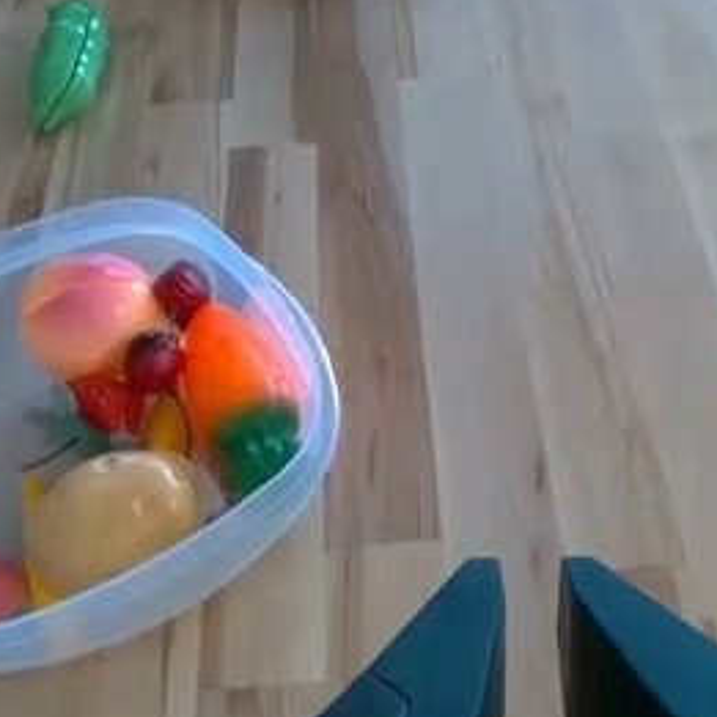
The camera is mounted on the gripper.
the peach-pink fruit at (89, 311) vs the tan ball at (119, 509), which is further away The peach-pink fruit is farther.
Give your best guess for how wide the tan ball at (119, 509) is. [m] It measures about 0.04 m.
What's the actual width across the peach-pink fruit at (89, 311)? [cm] The peach-pink fruit at (89, 311): about 5 cm.
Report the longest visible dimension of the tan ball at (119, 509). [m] Looks like 0.06 m.
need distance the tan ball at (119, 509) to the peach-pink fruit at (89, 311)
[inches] Best guess: 4 in.
